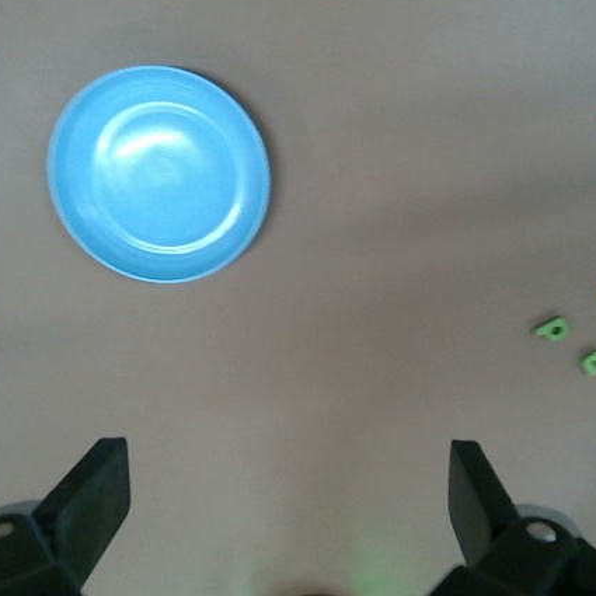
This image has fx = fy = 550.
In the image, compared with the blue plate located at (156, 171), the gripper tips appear lower.
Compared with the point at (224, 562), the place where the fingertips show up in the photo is higher.
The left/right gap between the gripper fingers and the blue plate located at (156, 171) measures 6 inches left.
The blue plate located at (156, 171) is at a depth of 20 inches.
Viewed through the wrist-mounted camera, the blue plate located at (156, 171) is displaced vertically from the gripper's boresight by 5 inches up.
